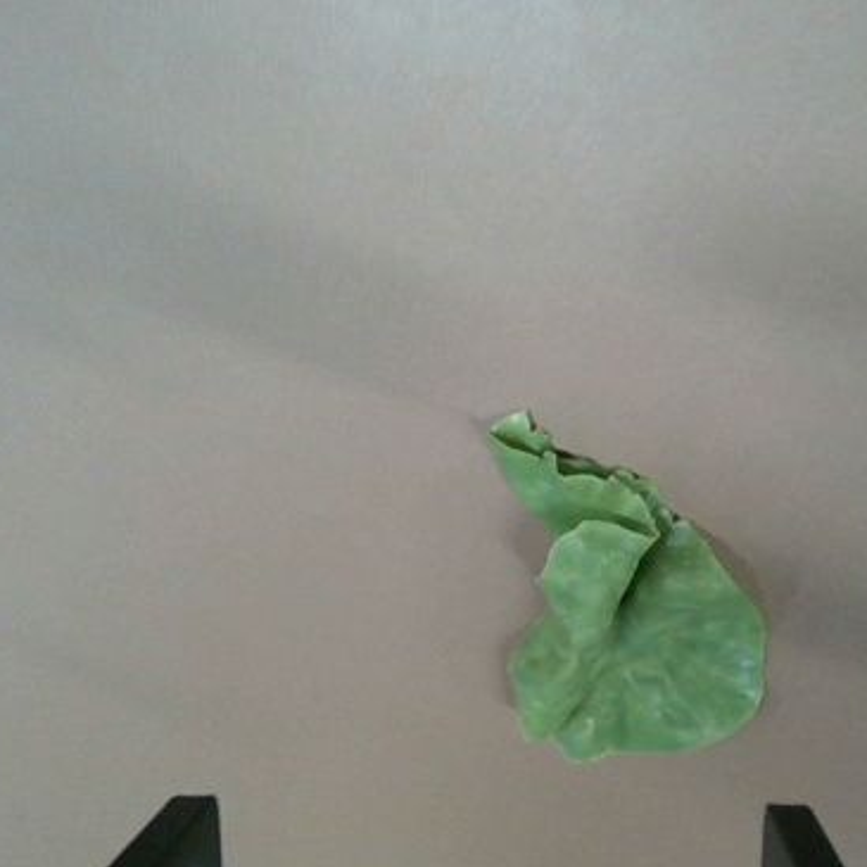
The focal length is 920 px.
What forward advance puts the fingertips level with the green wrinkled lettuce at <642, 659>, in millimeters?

Approx. 188mm.

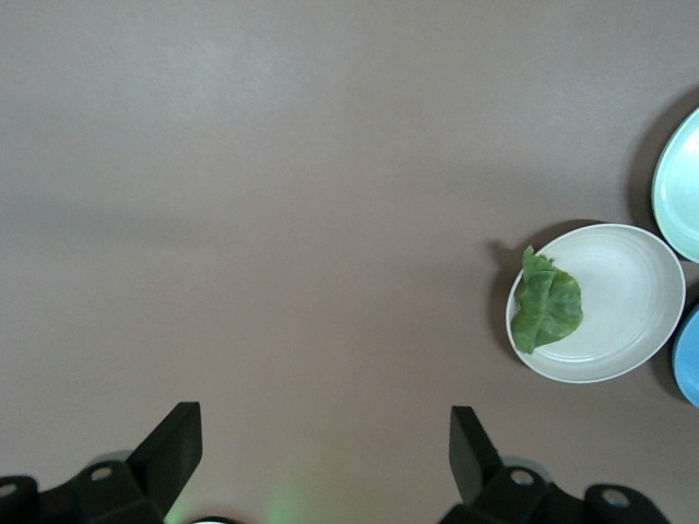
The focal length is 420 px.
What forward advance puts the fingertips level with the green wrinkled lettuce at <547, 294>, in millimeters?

Approx. 307mm.

